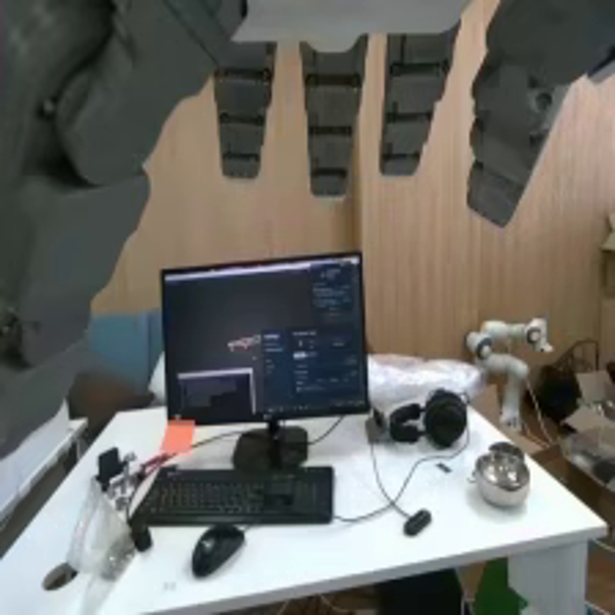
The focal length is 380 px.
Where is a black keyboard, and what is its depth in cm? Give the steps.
Position in the image: (303, 495)
Edges: (146, 496), (330, 496)
Apparent size = 330 - 146 = 184 px
True size ≈ 42.9 cm
Depth = focal length · true size / apparent size = 380 · 42.9 / 184 = 88.6 cm
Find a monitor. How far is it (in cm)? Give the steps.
Position in the image: (270, 341)
Edges: (165, 364), (362, 353)
Apparent size = √((362 - 165)² + (364 - 353)²) = 197 px
True size ≈ 53.3 cm
Depth = focal length · true size / apparent size = 380 · 53.3 / 197 = 102.8 cm
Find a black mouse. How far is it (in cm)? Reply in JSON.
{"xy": [218, 542], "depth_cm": 70.4}
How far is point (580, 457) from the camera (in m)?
1.964
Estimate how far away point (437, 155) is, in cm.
261.1
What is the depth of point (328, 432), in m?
1.089
